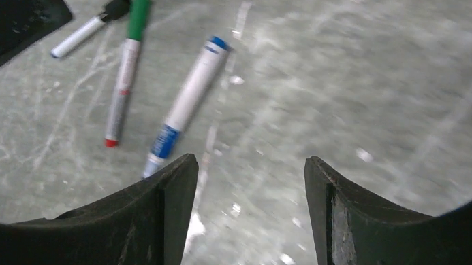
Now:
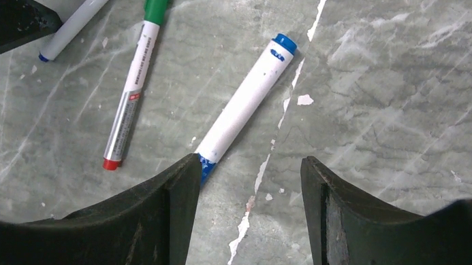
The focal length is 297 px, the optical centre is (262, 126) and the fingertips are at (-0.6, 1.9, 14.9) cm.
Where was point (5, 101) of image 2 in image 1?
[37, 110]
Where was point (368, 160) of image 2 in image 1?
[280, 116]
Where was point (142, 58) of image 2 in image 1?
[127, 65]
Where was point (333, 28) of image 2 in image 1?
[251, 28]
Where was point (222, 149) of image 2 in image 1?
[183, 121]
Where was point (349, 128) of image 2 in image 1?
[267, 96]
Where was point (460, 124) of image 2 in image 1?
[337, 82]
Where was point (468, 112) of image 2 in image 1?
[341, 73]
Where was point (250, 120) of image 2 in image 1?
[202, 99]
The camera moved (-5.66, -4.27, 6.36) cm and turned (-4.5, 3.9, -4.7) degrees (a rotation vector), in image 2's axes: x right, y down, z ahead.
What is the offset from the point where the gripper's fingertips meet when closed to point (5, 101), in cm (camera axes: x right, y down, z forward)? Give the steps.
Same point in image 1: (37, 110)
Lens distortion: small
Corrected for the turn = (37, 110) rotated by (4.5, -3.9, 4.7) degrees = (4, 64)
Shift in y = 64 - 101 = -37 px
Pixels from centre = 64 - 126 = -62 px
Depth = (focal length * move down - pixels from centre * move ahead) / shift = (297 * (-4.27) - (-62) * 6.36) / (-37) = (-1268.19 - (-394.32)) / (-37) = -873.87 / (-37) = 23.6 cm
Right of the camera ~ -20.7 cm
Down from the camera ~ -2.0 cm
Offset = (right, down, depth) - fingertips = (-20.7, -2.0, 23.6) - (-0.6, 1.9, 14.9) = (-20.1, -3.9, 8.7) cm
Would the fingertips close on that exact spot? no
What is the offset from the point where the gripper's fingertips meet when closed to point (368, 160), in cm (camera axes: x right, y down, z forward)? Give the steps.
Same point in image 1: (280, 116)
Lens distortion: small
Corrected for the turn = (280, 116) rotated by (4.5, -3.9, 4.7) degrees = (262, 93)
Shift in x = 262 - 368 = -106 px
Pixels from centre = 262 - 262 = 0 px
Depth = (focal length * move right - pixels from centre * move ahead) / shift = (297 * (-5.66) - 0 * 6.36) / (-106) = (-1681.02 - 0) / (-106) = -1681.02 / (-106) = 15.9 cm
Right of the camera = (x - centre x) * depth / focal length = (368 - 262) * 15.9 / 297 = 5.7 cm
Down from the camera = (y - centre y) * depth / focal length = (160 - 126) * 15.9 / 297 = 1.8 cm
Offset = (right, down, depth) - fingertips = (5.7, 1.8, 15.9) - (-0.6, 1.9, 14.9) = (6.3, -0.1, 1.0) cm
Would the fingertips close on that exact spot? no
